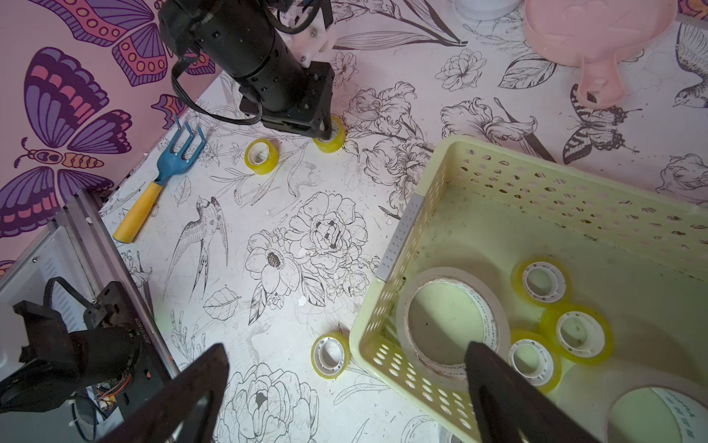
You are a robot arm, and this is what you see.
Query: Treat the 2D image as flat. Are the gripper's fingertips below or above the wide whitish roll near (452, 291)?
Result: Below
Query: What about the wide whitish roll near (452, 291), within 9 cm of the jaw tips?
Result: No
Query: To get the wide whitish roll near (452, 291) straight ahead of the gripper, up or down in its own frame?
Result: Down
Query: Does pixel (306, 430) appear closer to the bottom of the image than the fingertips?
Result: Yes
